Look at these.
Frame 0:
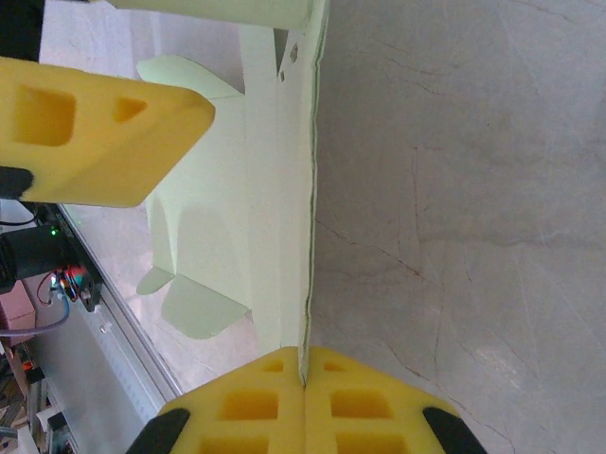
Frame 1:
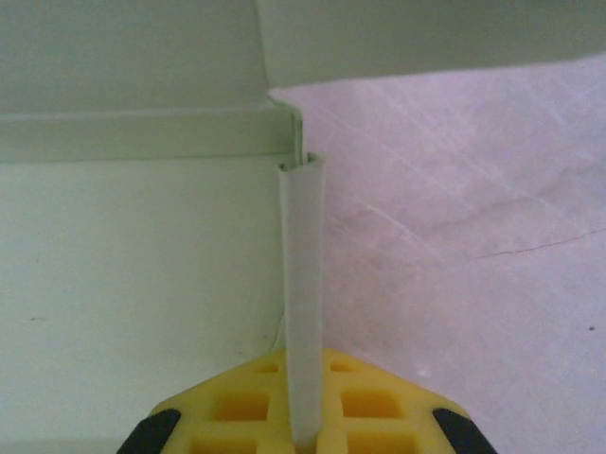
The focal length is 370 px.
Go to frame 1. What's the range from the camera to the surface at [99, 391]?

10.0 centimeters

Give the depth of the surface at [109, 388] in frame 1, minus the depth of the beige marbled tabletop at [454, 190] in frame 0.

-5.6 centimeters

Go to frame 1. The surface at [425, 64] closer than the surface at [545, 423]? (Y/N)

Y

